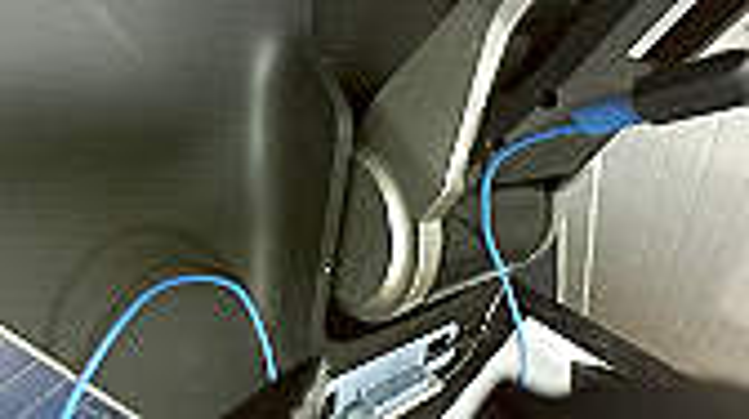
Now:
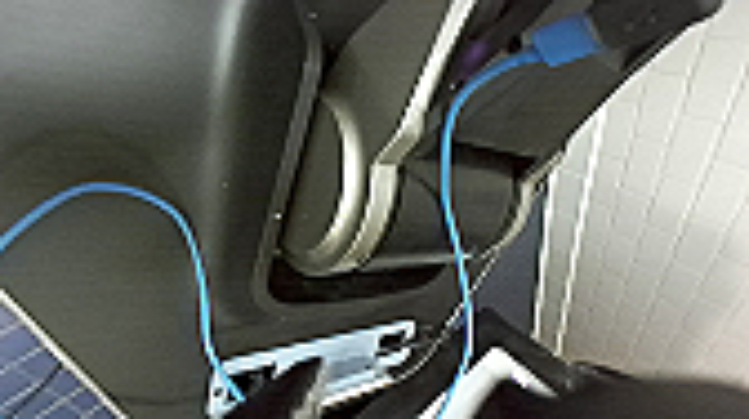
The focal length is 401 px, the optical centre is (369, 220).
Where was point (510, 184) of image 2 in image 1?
[542, 198]
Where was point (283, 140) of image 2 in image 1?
[324, 202]
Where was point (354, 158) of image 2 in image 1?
[399, 215]
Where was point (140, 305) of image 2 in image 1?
[214, 371]
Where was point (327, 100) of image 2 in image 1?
[363, 159]
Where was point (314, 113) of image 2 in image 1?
[350, 170]
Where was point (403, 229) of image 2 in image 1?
[452, 270]
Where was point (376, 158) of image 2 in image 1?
[422, 217]
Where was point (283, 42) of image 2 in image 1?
[311, 109]
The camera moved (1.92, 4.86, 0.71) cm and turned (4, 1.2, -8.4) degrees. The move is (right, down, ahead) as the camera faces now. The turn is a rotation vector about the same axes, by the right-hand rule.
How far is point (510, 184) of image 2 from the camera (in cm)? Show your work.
Match in image 1: (542, 198)
Lens distortion: small
Corrected for the turn = (542, 198) rotated by (-4, -1.2, 8.4) degrees = (532, 251)
Disparity in y = 251 - 184 = 67 px
Pixels from centre = 251 - 220 = 31 px
Depth = (focal length × move down - pixels from centre × move ahead) / disparity = (401 × 4.86 - 31 × 0.71) / 67 = (1948.86 - 22.01) / 67 = 1926.85 / 67 = 28.8 cm
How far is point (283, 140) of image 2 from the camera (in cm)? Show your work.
Match in image 1: (324, 202)
Lens distortion: small
Corrected for the turn = (324, 202) rotated by (-4, -1.2, 8.4) degrees = (317, 223)
Disparity in y = 223 - 140 = 83 px
Pixels from centre = 223 - 220 = 3 px
Depth = (focal length × move down - pixels from centre × move ahead) / disparity = (401 × 4.86 - 3 × 0.71) / 83 = (1948.86 - 2.13) / 83 = 1946.73 / 83 = 23.5 cm
